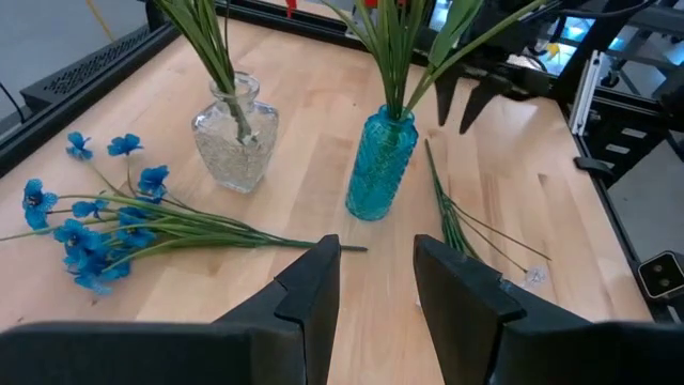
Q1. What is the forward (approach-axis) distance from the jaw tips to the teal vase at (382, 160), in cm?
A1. 24.0 centimeters.

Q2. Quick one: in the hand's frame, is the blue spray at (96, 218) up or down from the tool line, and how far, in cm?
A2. Down by 8.1 centimeters.

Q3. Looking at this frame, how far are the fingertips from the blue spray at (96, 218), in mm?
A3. 342 millimeters.

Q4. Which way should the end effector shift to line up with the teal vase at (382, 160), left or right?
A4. Right.

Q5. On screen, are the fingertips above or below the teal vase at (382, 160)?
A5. Below.

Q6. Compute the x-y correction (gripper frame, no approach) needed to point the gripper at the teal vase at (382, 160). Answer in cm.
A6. Right by 2.6 centimeters; down by 3.0 centimeters.

